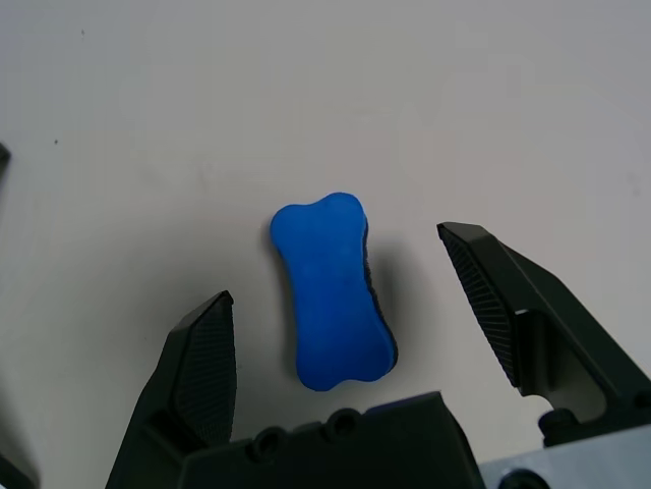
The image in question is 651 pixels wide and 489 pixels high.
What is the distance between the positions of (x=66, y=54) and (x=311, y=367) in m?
0.17

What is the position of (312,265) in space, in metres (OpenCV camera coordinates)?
(-0.003, 0.008, 0.158)

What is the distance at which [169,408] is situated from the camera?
0.08m

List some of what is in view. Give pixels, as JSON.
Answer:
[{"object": "eraser", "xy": [333, 290]}]

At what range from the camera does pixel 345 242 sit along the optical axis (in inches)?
6.20

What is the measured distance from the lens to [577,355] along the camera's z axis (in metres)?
0.07

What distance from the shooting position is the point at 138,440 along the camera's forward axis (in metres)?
0.08

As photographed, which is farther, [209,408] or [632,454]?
[209,408]

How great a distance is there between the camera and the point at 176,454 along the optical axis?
0.254 feet

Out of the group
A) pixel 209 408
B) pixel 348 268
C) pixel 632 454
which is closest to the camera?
pixel 632 454

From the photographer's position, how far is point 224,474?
0.06 m

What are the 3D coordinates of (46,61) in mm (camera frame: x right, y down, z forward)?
(-120, -80, 174)

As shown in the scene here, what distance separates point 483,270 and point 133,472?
0.08 meters

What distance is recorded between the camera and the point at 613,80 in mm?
174

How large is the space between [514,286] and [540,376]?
2.0 centimetres

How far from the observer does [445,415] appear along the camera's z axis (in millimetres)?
63

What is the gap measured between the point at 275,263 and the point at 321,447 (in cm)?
11.9

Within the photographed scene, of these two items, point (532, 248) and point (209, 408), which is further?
point (532, 248)
